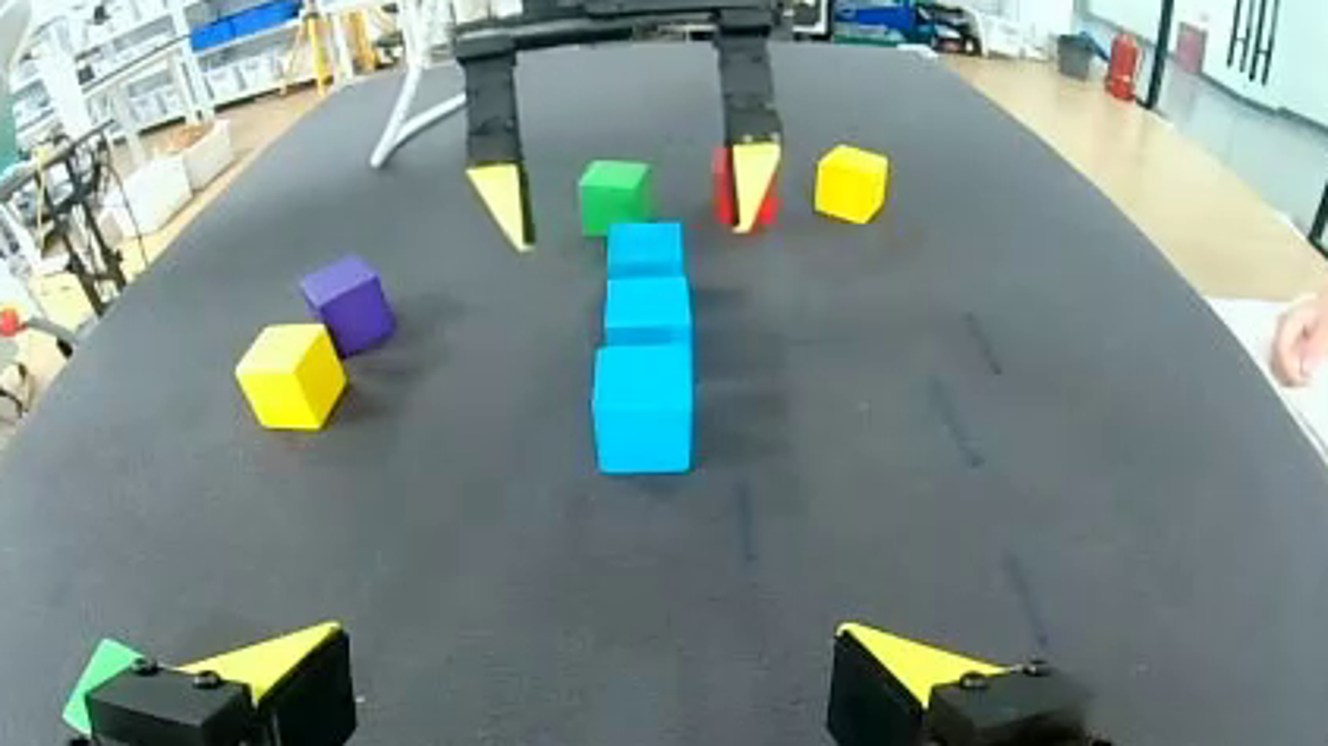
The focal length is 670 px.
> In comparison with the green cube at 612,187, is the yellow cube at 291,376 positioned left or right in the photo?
left
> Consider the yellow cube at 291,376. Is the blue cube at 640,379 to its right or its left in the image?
right
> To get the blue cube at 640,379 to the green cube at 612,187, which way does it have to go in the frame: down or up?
up
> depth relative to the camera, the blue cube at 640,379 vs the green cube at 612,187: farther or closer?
closer
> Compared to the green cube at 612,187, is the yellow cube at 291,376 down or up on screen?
down
